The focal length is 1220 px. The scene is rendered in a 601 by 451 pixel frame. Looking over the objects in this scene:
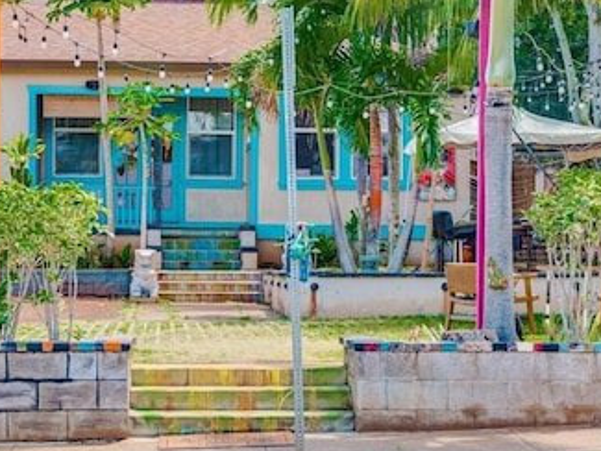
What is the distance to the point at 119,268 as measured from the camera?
18.8 m

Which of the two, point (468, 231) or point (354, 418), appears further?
point (468, 231)

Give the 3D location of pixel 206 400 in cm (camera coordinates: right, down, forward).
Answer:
(-76, 141, 987)

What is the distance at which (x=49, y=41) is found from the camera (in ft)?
69.9

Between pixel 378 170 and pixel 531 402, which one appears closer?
pixel 531 402

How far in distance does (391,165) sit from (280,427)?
845cm

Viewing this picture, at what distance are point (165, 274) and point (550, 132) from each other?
6.18 metres

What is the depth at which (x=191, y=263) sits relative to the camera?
19.9 meters

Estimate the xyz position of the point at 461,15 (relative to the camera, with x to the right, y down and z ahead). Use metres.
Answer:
(1.92, -2.50, 14.59)

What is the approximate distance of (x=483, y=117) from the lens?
405 inches

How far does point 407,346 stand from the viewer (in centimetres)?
960

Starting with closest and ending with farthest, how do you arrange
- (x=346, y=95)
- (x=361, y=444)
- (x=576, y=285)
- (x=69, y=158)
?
1. (x=361, y=444)
2. (x=576, y=285)
3. (x=346, y=95)
4. (x=69, y=158)

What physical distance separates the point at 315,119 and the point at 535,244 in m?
3.95

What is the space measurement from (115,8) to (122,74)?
2773 mm

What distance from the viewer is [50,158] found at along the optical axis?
21.5 meters

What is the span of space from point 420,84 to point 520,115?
1748mm

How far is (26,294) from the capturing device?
1031cm

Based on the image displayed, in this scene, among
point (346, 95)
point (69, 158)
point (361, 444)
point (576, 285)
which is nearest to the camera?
point (361, 444)

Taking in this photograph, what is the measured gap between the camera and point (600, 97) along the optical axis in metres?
20.8

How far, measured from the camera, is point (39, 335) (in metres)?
12.2

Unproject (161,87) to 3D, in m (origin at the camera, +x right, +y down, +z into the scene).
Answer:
(-2.27, -2.26, 19.87)

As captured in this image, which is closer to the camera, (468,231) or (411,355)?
(411,355)

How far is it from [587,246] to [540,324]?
134 inches
